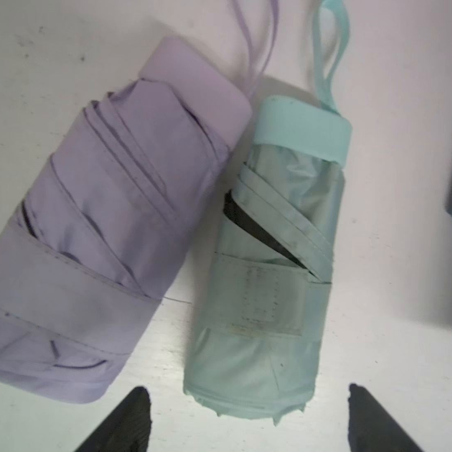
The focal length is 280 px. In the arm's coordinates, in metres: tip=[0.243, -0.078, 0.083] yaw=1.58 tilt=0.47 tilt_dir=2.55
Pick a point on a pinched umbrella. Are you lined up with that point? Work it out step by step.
Pinched umbrella: pixel (261, 320)
Spot straight below the gripper: (231, 348)
Gap right in the picture ≈ 0.015 m
Gap up in the picture ≈ 0.011 m
Picture right, in the arm's axes = (cos(yaw), sin(yaw)) = (cos(1.58), sin(1.58)) = (-0.009, 1.000)
Picture up, in the arm's axes = (-sin(yaw), cos(yaw)) = (-1.000, -0.009)
Move = gap right × picture right + gap up × picture up = 0.015 × (-0.009, 1.000) + 0.011 × (-1.000, -0.009) = (-0.011, 0.015) m
Target = tip + move = (0.243, -0.078) + (-0.011, 0.015) = (0.232, -0.063) m
Length of the move = √((-0.011)² + 0.015²) = 0.019 m
Lined up (within 0.02 m)? 0.019 < 0.02, so yes
